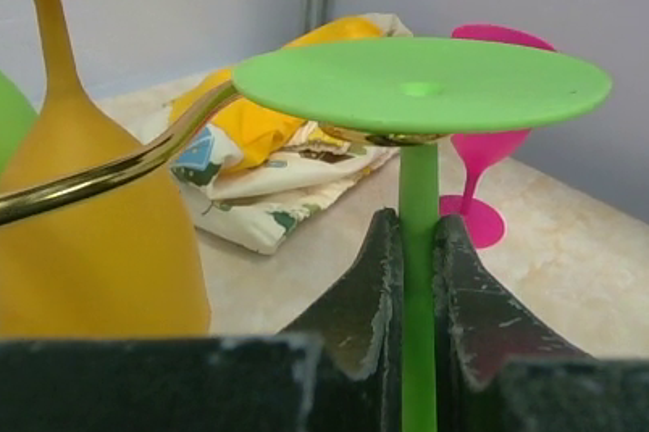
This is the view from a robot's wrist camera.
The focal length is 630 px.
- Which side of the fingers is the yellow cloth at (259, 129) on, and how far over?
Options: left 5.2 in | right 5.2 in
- left 5.2 in
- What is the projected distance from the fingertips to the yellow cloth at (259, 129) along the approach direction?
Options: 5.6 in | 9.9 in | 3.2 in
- 9.9 in
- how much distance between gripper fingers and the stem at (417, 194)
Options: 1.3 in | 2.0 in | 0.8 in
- 0.8 in
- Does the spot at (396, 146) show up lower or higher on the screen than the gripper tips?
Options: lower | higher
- higher
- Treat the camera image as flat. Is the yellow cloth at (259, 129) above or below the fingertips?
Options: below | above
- above
